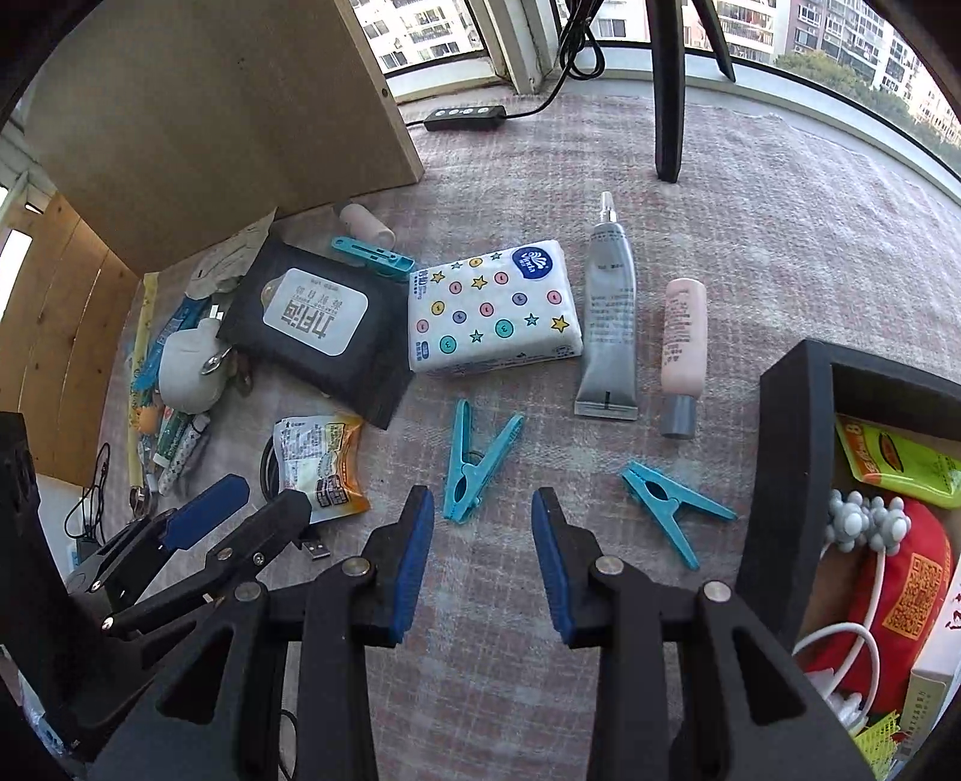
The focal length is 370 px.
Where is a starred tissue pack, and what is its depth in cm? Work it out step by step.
Location: (493, 306)
Endpoints: (407, 320), (572, 297)
Apparent span = sqrt((572 - 407)^2 + (320 - 297)^2) = 167 px
Actual span: about 7.4 cm
Depth = focal length * actual span / apparent span = 370 * 7.4 / 167 = 16.4 cm
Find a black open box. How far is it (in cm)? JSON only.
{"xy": [792, 456], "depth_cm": 10.0}
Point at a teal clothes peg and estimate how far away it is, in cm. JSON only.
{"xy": [474, 469], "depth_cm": 15.6}
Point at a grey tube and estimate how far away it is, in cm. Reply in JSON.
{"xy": [610, 324], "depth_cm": 15.8}
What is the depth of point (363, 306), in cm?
19.1
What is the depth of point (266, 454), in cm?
19.4
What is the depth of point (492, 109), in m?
0.21
